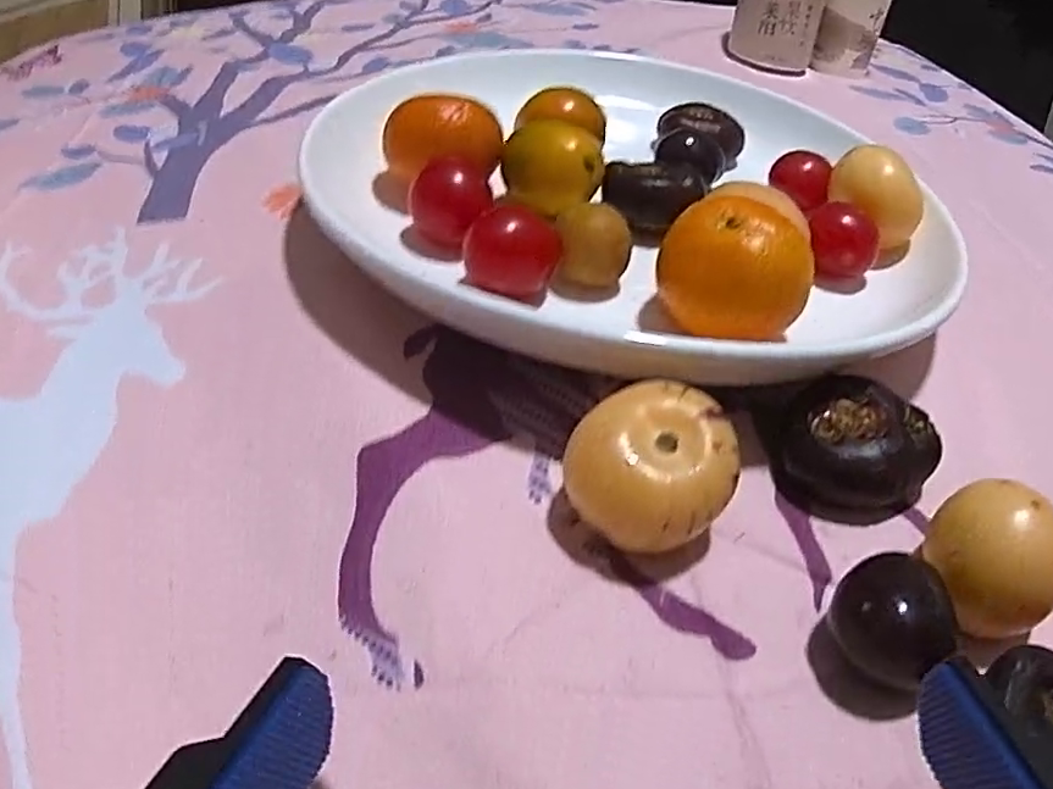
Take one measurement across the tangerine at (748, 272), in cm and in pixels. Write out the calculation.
Actual size ≈ 4.6 cm
Edge pixels: (660, 250), (811, 288)
Size in the image = sqrt((811 - 660)^2 + (288 - 250)^2) = 156 px
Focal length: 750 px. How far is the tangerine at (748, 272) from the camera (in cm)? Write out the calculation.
Depth = focal length * actual size / size in the image = 750 * 4.6 / 156 = 22.1 cm
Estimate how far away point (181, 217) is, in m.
0.25
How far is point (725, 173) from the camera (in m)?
0.33
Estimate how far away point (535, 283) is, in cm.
22.0
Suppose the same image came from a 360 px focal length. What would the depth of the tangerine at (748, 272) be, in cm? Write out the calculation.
Depth = focal length * actual size / size in the image = 360 * 4.6 / 156 = 10.6 cm
